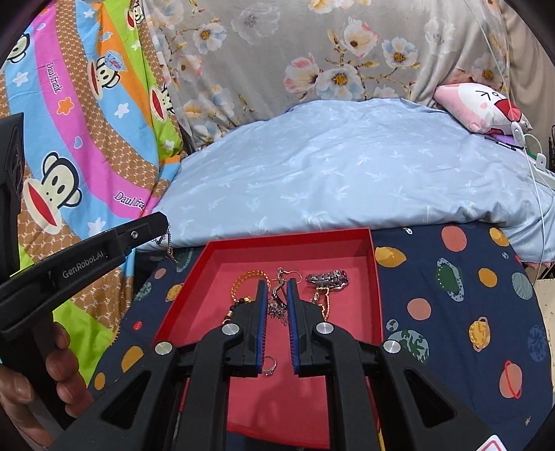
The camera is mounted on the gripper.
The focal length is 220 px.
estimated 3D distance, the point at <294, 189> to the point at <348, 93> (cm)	75.3
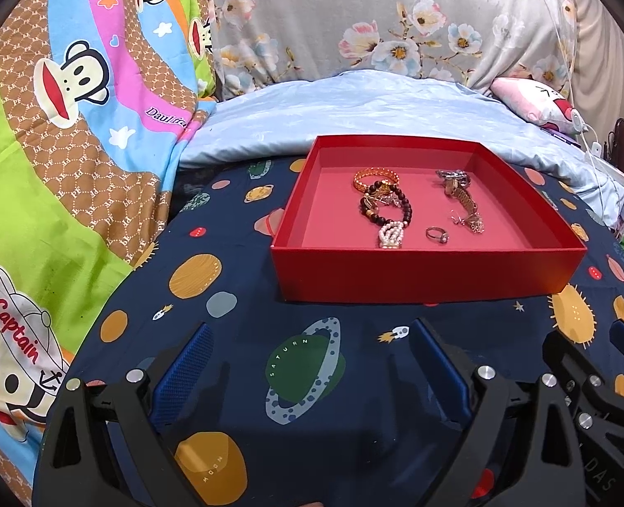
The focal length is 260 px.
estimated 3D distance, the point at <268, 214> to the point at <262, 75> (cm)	102.9
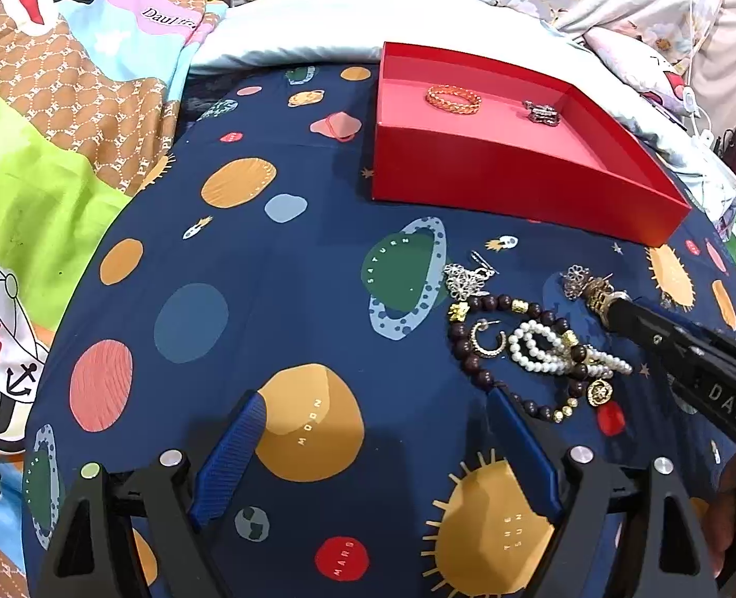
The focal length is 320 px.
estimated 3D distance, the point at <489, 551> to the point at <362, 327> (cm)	11.1
